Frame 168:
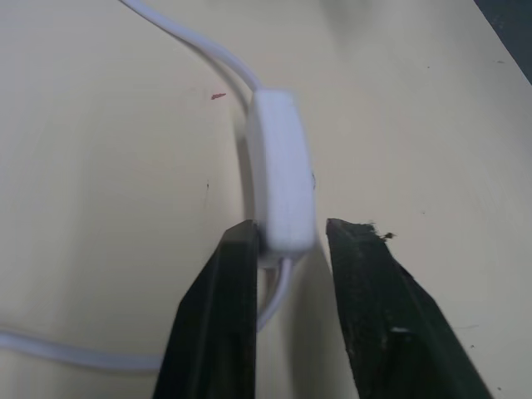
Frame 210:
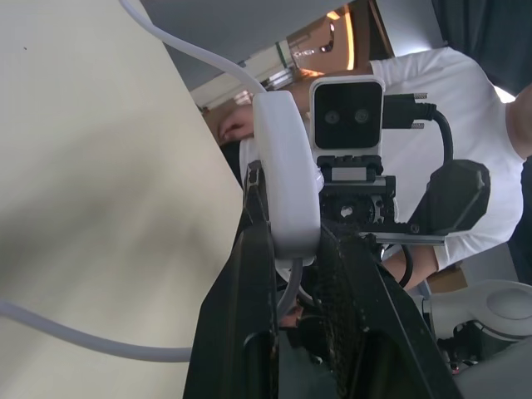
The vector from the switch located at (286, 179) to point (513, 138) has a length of 89 centimeters.
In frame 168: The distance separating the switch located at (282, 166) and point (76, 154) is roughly 8 centimeters.
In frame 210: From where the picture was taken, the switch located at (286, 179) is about 9 centimeters away.
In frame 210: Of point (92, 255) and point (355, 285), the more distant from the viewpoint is point (92, 255).
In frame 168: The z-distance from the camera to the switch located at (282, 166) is 10 centimeters.
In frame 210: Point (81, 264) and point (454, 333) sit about 32 centimeters from each other.
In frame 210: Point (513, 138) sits 75 centimeters from the camera.
